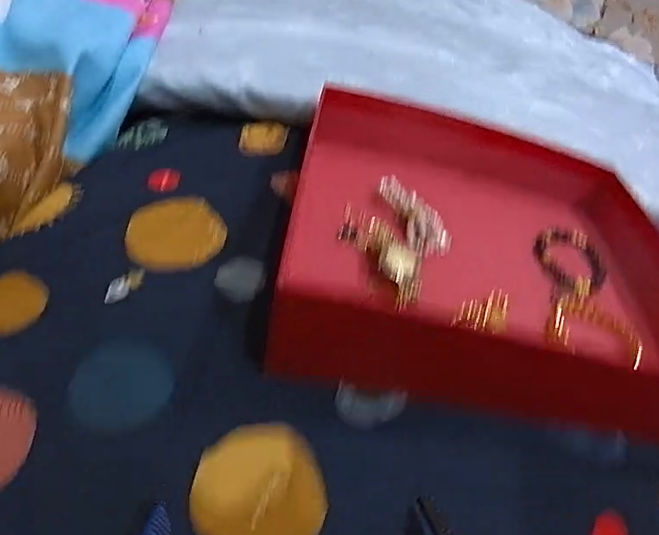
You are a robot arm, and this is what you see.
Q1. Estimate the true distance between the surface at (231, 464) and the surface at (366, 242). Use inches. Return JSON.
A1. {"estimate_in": 6.3}

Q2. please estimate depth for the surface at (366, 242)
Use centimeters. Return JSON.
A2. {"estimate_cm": 29.9}

